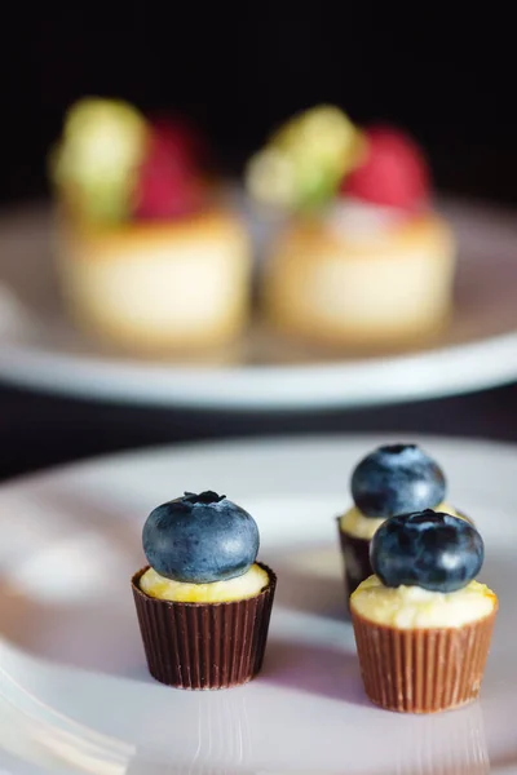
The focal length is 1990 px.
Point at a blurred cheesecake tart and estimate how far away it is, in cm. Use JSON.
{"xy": [146, 233], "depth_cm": 53.0}
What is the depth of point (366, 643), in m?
0.301
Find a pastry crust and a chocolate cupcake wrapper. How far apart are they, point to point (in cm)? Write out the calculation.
Pastry crust: at (159, 282), depth ~ 52.6 cm
Chocolate cupcake wrapper: at (204, 638), depth ~ 30.6 cm
Offset in the image plane ~ 6.9 cm
Depth offset = 52.6 - 30.6 = 22.0 cm
Distance = sqrt(offset in the image plane**2 + depth offset**2) = sqrt(6.9**2 + 22.0**2) = 23.1 cm
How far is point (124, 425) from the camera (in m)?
0.458
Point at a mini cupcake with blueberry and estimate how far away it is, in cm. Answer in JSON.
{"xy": [202, 594], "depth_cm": 30.4}
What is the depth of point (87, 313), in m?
0.534
